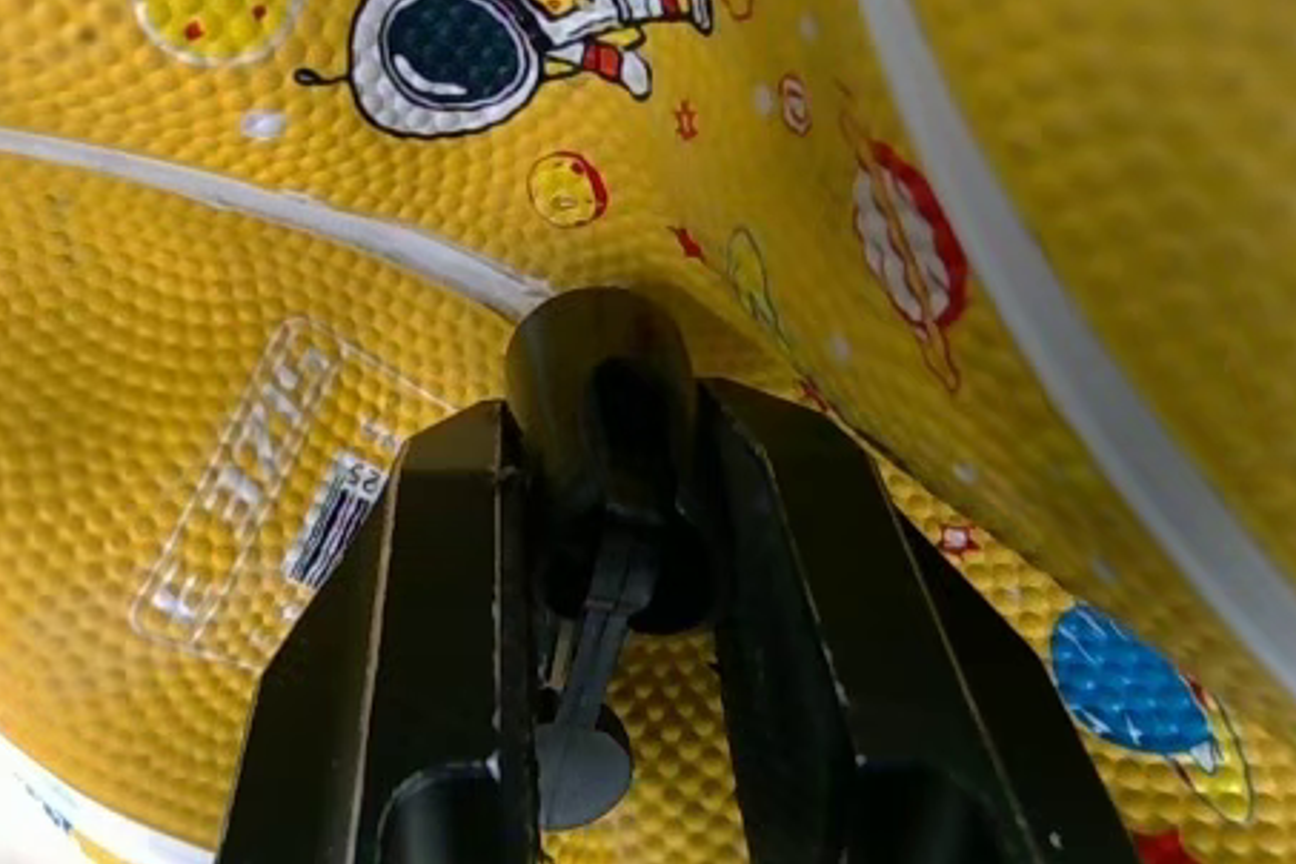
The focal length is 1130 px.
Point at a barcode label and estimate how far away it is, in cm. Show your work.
Pixel: (336, 507)
Endpoints: (301, 586), (365, 461)
Apparent size = sqrt((365 - 301)**2 + (586 - 461)**2) = 140 px
Real size ~ 1.3 cm
Depth = focal length * real size / apparent size = 1130 * 1.3 / 140 = 10.5 cm
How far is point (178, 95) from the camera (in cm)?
9.4
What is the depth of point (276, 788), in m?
0.061
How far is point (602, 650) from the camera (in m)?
0.088
